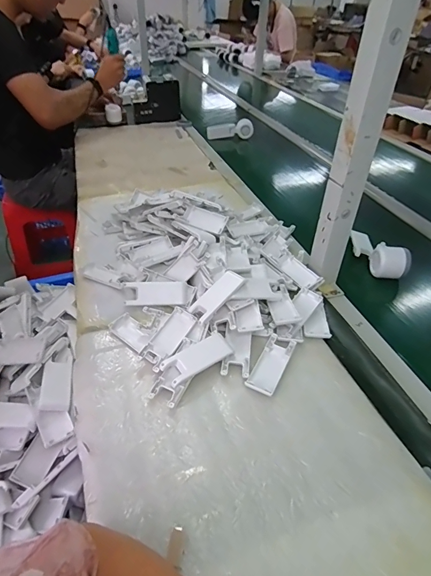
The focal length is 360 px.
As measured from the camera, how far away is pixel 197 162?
113.4 centimetres

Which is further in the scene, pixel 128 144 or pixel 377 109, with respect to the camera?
pixel 128 144

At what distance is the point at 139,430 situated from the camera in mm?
426

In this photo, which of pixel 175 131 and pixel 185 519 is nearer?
pixel 185 519

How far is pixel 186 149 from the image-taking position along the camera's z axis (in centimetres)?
122.7

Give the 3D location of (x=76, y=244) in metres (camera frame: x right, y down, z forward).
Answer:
(-0.287, -0.089, 0.733)

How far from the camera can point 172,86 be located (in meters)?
1.356

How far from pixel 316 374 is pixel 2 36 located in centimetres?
159.1

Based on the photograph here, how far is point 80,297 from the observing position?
2.018 ft

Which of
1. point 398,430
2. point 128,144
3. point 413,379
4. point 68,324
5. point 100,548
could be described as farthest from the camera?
point 128,144

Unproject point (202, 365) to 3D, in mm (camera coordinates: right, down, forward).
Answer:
(-18, 104, 478)

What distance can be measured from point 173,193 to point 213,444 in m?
0.462

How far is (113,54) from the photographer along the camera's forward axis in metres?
1.241

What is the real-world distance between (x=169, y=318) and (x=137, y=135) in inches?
40.31

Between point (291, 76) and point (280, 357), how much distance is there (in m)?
2.152

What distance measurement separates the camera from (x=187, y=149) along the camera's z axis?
1.228 m

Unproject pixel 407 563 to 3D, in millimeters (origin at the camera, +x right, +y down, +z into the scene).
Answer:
(177, 254, 328)

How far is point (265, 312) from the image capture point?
1.880 feet

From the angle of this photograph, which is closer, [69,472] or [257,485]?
[257,485]

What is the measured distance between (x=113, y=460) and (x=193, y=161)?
0.951 metres

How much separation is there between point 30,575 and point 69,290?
1.588ft

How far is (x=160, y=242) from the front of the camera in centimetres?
69.9

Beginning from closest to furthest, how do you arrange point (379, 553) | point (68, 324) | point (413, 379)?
point (379, 553) < point (413, 379) < point (68, 324)
